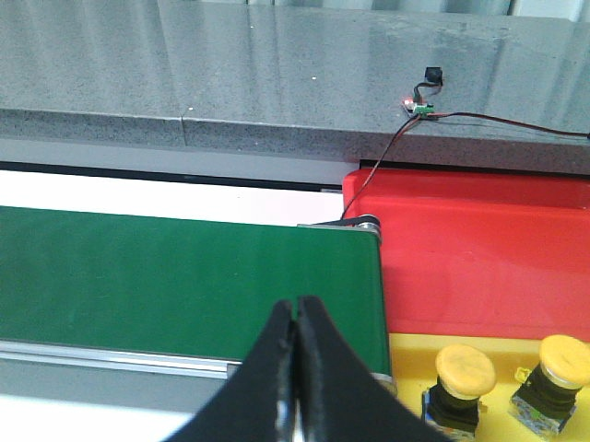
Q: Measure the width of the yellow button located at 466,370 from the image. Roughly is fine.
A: Approximately 0.04m.
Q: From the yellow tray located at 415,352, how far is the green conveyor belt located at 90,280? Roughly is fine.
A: Close to 0.27m.
